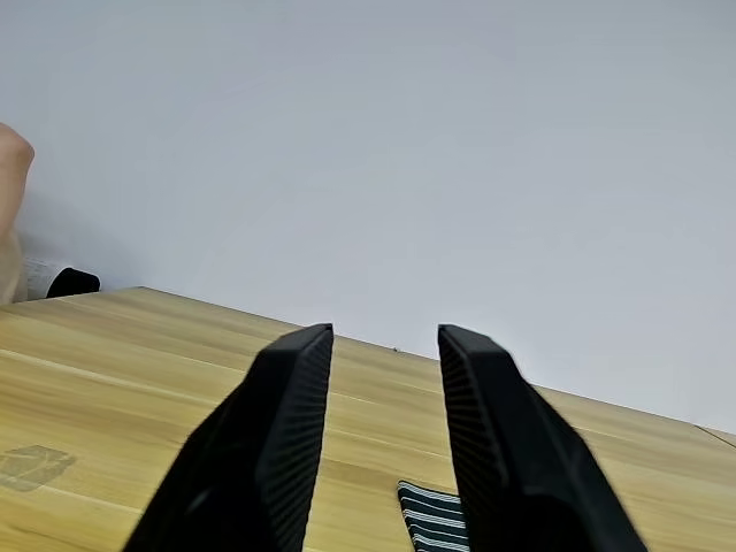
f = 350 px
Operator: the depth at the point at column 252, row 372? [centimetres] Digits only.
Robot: 6.8
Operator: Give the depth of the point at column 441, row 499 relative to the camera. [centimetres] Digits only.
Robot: 37.9
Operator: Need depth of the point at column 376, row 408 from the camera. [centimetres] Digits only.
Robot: 54.6
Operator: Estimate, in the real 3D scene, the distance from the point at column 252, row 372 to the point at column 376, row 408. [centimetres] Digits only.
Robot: 50.4
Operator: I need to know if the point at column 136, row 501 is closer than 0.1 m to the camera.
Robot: no
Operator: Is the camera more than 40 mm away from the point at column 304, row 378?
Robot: yes
